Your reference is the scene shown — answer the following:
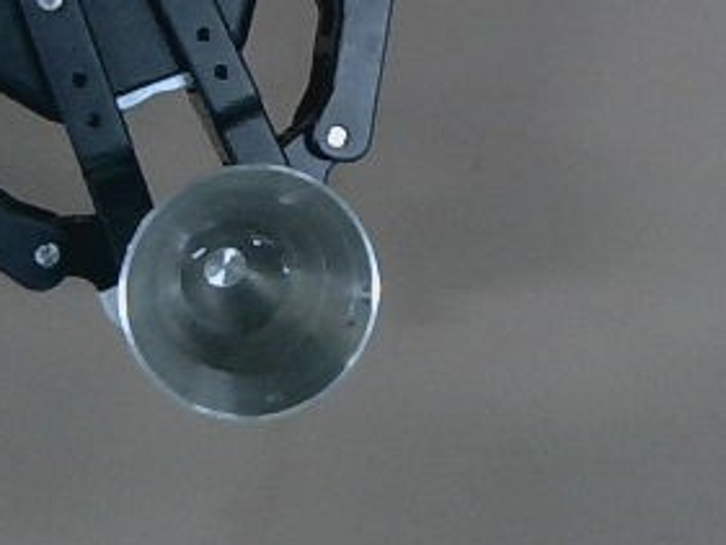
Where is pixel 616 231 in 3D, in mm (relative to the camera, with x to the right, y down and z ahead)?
(90, -14, 422)

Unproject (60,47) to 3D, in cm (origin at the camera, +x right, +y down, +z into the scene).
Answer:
(-6.0, -4.5, 24.3)

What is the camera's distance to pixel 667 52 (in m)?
0.437

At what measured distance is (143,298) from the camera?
0.757 ft

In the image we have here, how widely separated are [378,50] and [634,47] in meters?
0.205

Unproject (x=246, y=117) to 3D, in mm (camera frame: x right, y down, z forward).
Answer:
(-24, -32, 251)

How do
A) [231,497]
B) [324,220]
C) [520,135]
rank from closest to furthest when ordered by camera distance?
1. [324,220]
2. [231,497]
3. [520,135]

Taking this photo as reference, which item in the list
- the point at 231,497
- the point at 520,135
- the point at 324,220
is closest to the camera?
the point at 324,220

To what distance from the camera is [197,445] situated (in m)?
0.408

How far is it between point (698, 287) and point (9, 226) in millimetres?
249

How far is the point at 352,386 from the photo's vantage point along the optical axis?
0.412 metres

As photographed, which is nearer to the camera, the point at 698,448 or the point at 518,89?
the point at 698,448

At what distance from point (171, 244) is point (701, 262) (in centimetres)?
24.2

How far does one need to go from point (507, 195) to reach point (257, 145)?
18.9 cm

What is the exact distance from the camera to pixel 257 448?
0.408 m

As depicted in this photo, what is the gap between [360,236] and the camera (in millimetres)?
228

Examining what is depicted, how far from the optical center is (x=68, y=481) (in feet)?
1.334

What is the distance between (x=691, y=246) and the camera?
1.379ft

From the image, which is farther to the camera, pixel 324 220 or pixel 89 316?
pixel 89 316

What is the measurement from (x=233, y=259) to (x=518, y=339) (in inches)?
7.22

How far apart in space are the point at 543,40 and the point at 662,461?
15.8 cm

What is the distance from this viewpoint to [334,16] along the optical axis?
26.3 centimetres
